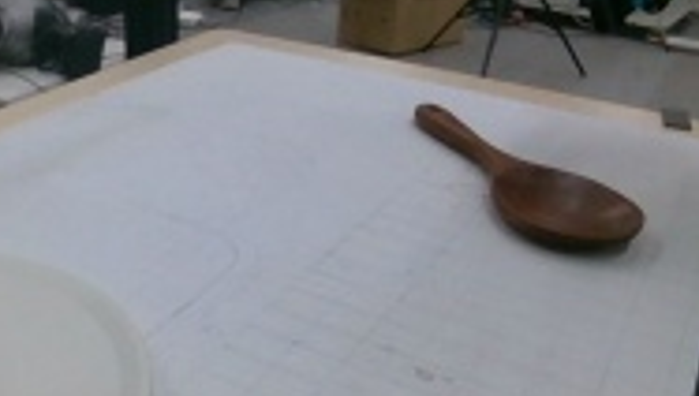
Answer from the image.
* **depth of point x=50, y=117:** 22.2 in
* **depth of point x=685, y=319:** 16.0 in
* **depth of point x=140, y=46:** 61.9 in
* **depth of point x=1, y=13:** 95.5 in
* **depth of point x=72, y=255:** 15.7 in
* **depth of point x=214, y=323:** 14.1 in
